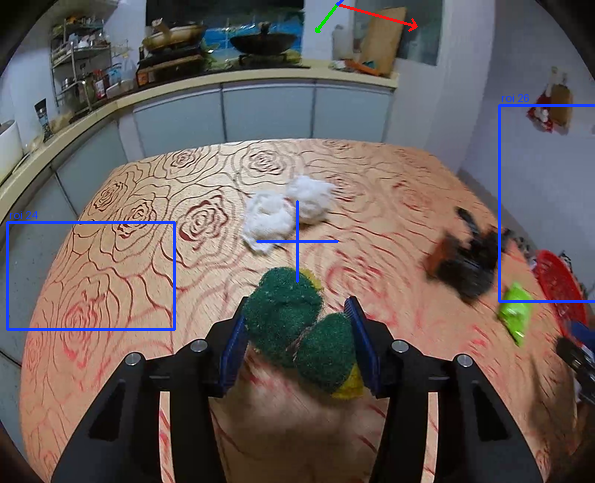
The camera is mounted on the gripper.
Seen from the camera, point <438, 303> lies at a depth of 170 mm.
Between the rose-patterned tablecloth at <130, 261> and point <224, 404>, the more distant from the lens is the rose-patterned tablecloth at <130, 261>.
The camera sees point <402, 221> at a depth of 239 mm.
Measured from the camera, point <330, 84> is 751 mm away.
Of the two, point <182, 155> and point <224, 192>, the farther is point <182, 155>.
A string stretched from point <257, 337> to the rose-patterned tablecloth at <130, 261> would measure 176 mm.
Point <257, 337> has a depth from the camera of 97 mm.
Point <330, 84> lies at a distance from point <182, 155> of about 727 mm.
